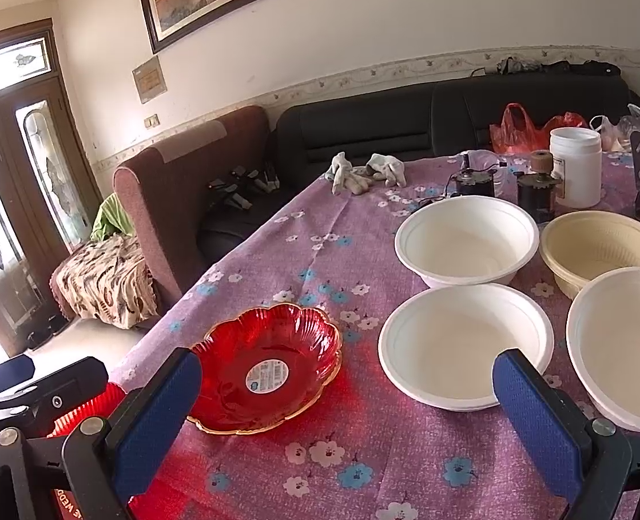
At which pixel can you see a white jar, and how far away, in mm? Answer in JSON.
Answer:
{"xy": [576, 165], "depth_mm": 382}

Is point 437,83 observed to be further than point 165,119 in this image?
No

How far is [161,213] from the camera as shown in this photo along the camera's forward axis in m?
1.325

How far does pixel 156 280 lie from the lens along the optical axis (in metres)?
1.499

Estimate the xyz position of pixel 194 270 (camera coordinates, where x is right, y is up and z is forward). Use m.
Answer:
(-0.564, -0.049, 1.514)

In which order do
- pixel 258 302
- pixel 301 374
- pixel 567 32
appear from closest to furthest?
pixel 301 374 → pixel 258 302 → pixel 567 32

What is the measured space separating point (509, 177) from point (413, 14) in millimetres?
1338

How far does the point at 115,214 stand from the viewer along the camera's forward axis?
2319mm

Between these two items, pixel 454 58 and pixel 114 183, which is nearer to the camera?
pixel 114 183

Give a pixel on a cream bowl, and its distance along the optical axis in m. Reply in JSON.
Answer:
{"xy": [604, 248], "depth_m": 0.299}

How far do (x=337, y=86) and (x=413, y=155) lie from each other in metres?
0.618

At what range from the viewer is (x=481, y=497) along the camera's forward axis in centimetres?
16.6

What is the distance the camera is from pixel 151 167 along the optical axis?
1251mm

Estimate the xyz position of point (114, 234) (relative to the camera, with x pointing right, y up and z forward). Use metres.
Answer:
(-1.558, 0.176, 2.334)

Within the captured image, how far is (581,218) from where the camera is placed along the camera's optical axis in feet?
1.034

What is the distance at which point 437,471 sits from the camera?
194 millimetres

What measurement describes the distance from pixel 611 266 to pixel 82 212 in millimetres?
3534

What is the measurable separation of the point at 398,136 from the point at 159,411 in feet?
5.193

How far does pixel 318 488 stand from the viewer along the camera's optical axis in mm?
207
